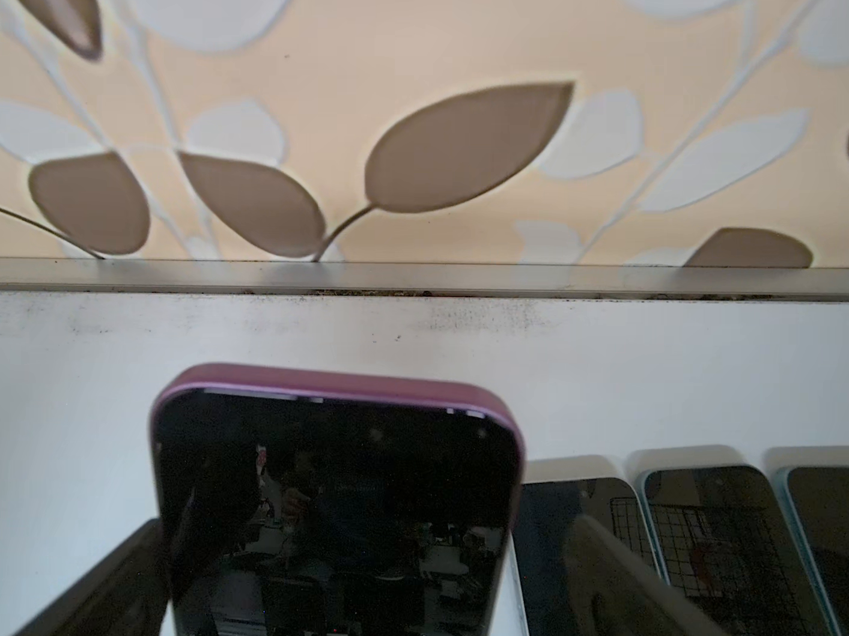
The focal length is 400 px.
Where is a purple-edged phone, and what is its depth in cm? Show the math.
Pixel: (338, 487)
Edges: (161, 522), (511, 522)
Size in the image = 511 - 161 = 350 px
True size: about 6.9 cm
Distance = focal length * true size / size in the image = 400 * 6.9 / 350 = 7.9 cm
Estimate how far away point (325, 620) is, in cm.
8.7
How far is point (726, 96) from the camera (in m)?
0.188
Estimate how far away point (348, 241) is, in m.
0.284
